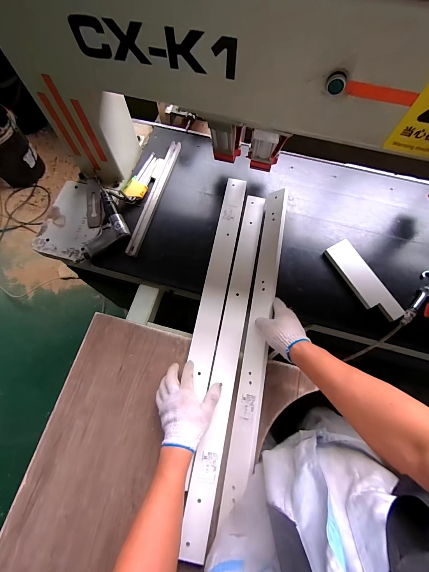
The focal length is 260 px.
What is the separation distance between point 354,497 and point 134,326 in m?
0.526

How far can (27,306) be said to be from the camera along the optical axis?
146.4 centimetres

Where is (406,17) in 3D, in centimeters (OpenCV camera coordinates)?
(24.2, -33.9, 32.3)

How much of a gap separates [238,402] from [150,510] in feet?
0.802

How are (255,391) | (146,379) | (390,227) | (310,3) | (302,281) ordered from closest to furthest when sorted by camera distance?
(310,3), (255,391), (146,379), (302,281), (390,227)

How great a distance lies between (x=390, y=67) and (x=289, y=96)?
170mm

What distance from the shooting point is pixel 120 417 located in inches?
22.91

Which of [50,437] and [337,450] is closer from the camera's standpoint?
[337,450]

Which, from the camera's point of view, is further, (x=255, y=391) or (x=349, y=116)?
(x=255, y=391)

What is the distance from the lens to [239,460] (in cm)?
51.4

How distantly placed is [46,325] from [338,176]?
1577mm

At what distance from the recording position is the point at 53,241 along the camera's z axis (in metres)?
0.722

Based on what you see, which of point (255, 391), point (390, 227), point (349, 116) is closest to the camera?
point (349, 116)

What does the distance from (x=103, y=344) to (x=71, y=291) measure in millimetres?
1008

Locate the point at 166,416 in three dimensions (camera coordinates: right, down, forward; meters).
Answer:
(-0.094, 0.259, 0.506)

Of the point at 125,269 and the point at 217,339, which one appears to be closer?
the point at 217,339

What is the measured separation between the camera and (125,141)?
73.7 cm

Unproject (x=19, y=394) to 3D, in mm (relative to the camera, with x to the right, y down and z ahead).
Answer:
(-1001, 558, 1314)

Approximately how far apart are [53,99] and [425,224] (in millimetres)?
1016

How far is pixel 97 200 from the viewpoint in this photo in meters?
0.755

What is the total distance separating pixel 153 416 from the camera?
582 millimetres

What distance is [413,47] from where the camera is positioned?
1.121ft

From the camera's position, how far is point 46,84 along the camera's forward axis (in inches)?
21.45
